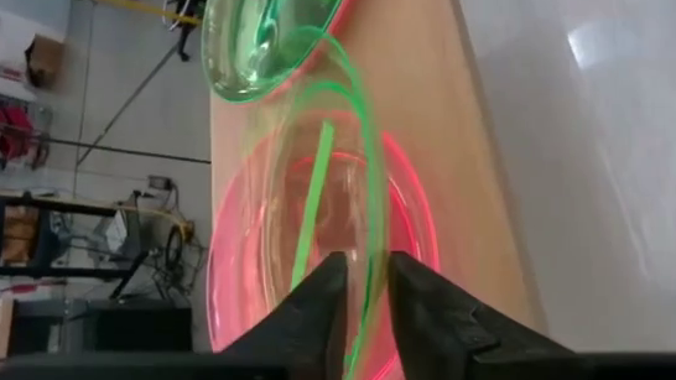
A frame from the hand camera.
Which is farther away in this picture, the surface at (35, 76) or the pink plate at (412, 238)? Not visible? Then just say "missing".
The surface at (35, 76)

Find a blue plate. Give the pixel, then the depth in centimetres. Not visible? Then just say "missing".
missing

